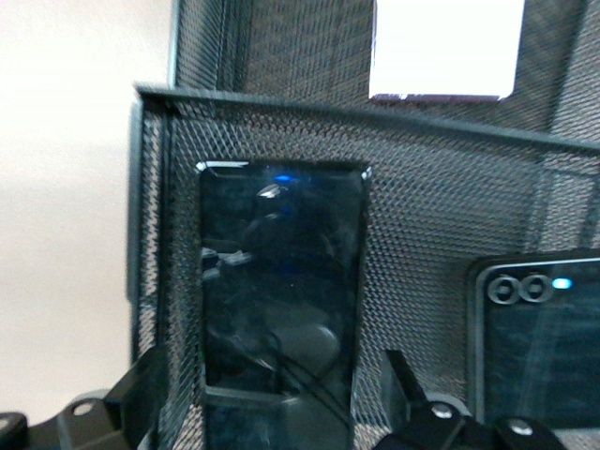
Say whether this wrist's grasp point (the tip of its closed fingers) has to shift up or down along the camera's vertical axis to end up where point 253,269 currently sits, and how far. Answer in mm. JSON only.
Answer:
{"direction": "up", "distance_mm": 40}

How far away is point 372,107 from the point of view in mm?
276

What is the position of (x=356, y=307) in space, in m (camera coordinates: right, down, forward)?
(0.025, 0.037, 0.168)

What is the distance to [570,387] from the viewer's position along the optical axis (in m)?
0.161

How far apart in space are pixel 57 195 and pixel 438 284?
31.4 centimetres

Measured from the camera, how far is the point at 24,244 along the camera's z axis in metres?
0.293

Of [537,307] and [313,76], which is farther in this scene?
[313,76]

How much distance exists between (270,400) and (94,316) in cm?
20.3

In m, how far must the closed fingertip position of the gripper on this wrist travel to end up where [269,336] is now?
0.012

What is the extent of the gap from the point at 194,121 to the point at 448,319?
25.5cm

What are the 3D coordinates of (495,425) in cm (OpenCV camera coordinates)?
(5.3, 5.5, 9.9)

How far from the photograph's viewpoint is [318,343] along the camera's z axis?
172 millimetres

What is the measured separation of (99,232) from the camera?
29.1cm

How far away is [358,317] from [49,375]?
300 millimetres

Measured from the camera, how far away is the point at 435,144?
0.480 feet

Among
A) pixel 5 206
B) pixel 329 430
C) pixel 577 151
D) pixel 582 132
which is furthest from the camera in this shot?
pixel 5 206

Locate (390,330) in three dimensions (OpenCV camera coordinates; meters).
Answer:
(0.074, 0.087, 0.302)

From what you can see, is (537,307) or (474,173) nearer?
(537,307)

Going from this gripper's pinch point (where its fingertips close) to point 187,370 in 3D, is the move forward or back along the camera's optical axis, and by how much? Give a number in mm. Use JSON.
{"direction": "forward", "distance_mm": 24}

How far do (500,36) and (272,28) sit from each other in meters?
0.153

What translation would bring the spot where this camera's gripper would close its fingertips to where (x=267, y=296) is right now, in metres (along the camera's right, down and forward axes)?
(-0.005, -0.027, 0.004)

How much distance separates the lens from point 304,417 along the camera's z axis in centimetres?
18.2

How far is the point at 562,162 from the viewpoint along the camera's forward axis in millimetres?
266

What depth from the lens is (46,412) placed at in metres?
0.321

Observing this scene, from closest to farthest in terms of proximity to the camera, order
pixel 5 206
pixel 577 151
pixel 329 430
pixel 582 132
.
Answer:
pixel 577 151 → pixel 329 430 → pixel 582 132 → pixel 5 206

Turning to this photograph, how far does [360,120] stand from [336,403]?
135 mm

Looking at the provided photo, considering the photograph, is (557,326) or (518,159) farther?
(518,159)
